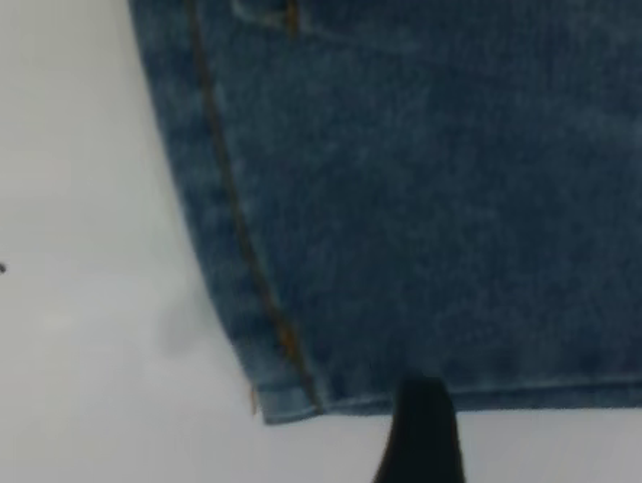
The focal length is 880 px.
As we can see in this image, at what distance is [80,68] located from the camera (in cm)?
24.7

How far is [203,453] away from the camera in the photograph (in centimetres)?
25.0

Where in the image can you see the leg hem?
(512,393)

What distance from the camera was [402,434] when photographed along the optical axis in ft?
0.356

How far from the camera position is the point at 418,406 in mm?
115

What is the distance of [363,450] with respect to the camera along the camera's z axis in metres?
0.246

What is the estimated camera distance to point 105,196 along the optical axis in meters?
0.249

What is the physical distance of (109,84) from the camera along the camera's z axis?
0.246m
